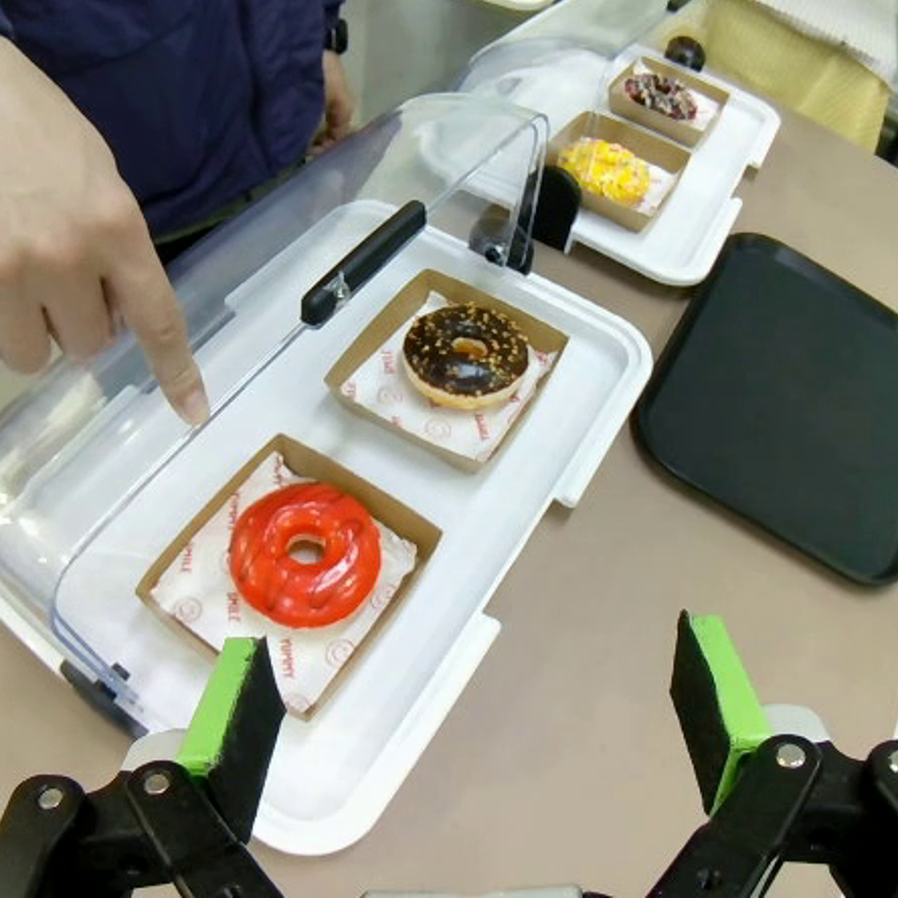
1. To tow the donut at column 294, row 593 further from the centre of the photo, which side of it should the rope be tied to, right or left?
Left.
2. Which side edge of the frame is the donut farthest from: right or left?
Right.
